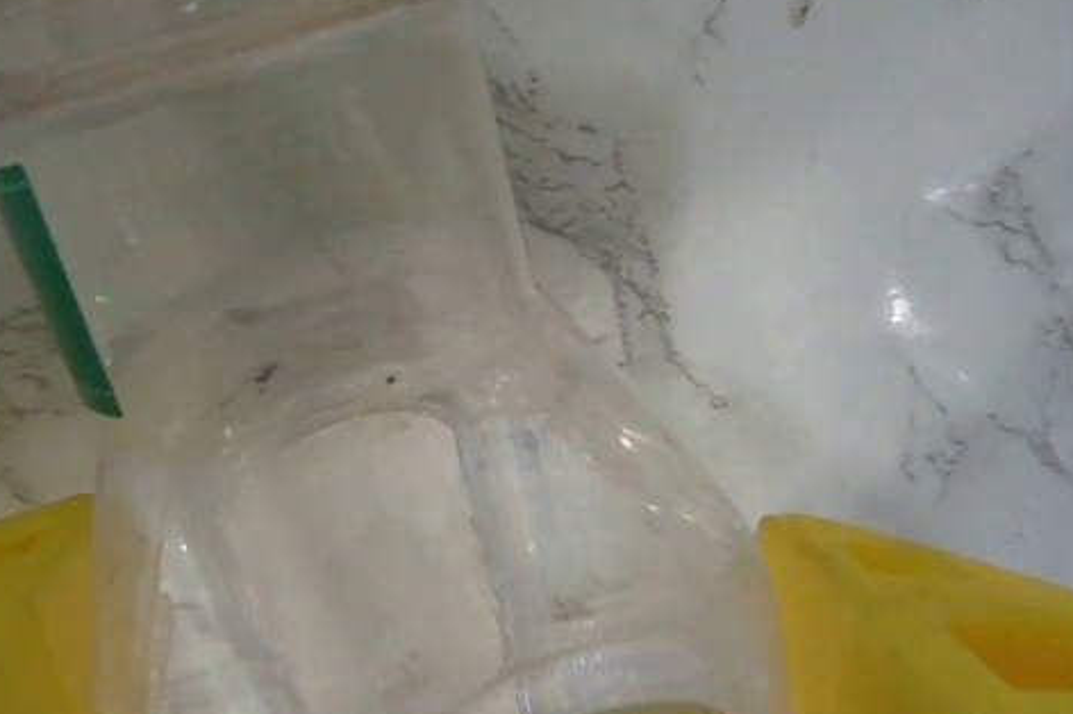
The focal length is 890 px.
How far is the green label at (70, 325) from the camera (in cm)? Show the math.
Physical span ≈ 2.9 cm
Edges: (2, 167), (108, 414)
Span in pixels = sqrt((108 - 2)^2 + (414 - 167)^2) = 269 px
Distance from the camera = focal length * physical span / span in pixels = 890 * 2.9 / 269 = 9.6 cm
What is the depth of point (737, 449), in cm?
14.2
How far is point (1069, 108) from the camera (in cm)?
16.0
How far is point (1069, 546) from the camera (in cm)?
19.0
